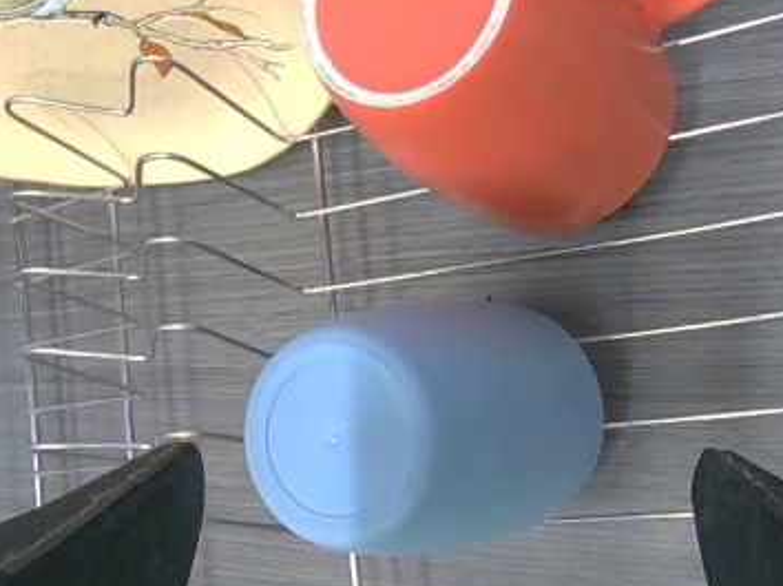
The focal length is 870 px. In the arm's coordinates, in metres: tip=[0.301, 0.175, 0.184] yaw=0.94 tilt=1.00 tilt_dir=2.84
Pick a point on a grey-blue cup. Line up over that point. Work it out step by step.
Grey-blue cup: pixel (423, 427)
Where the gripper would land: (665, 437)
Gap right in the picture ≈ -0.023 m
Gap up in the picture ≈ 0.006 m
Picture right, in the arm's axes = (cos(yaw), sin(yaw)) = (cos(0.94), sin(0.94)) = (0.590, 0.808)
Picture up, in the arm's axes = (-sin(yaw), cos(yaw)) = (-0.808, 0.590)
Move = gap right × picture right + gap up × picture up = -0.023 × (0.590, 0.808) + 0.006 × (-0.808, 0.590) = (-0.018, -0.015) m
New position = tip + move = (0.301, 0.175) + (-0.018, -0.015) = (0.283, 0.160) m
Length of the move = √((-0.018)² + (-0.015)²) = 0.023 m
Lined up before the move (within 0.02 m)? 0.023 ≥ 0.02, so no
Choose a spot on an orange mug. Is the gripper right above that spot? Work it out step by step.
Orange mug: pixel (489, 45)
Where the gripper would land: (665, 437)
Gap right in the picture ≈ -0.007 m
Gap up in the picture ≈ 0.089 m
Picture right, in the arm's axes = (cos(yaw), sin(yaw)) = (cos(0.94), sin(0.94)) = (0.590, 0.808)
Picture up, in the arm's axes = (-sin(yaw), cos(yaw)) = (-0.808, 0.590)
Move = gap right × picture right + gap up × picture up = -0.007 × (0.590, 0.808) + 0.089 × (-0.808, 0.590) = (-0.076, 0.047) m
New position = tip + move = (0.301, 0.175) + (-0.076, 0.047) = (0.225, 0.222) m
Length of the move = √((-0.076)² + 0.047²) = 0.089 m
Lined up (within 0.02 m)? 0.089 ≥ 0.02, so no
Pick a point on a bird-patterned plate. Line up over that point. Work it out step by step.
Bird-patterned plate: pixel (14, 21)
Where the gripper would land: (665, 437)
Gap right in the picture ≈ -0.182 m
Gap up in the picture ≈ 0.134 m
Picture right, in the arm's axes = (cos(yaw), sin(yaw)) = (cos(0.94), sin(0.94)) = (0.590, 0.808)
Picture up, in the arm's axes = (-sin(yaw), cos(yaw)) = (-0.808, 0.590)
Move = gap right × picture right + gap up × picture up = -0.182 × (0.590, 0.808) + 0.134 × (-0.808, 0.590) = (-0.216, -0.068) m
New position = tip + move = (0.301, 0.175) + (-0.216, -0.068) = (0.085, 0.107) m
Length of the move = √((-0.216)² + (-0.068)²) = 0.226 m
Lined up before the move (within 0.02 m)? 0.226 ≥ 0.02, so no
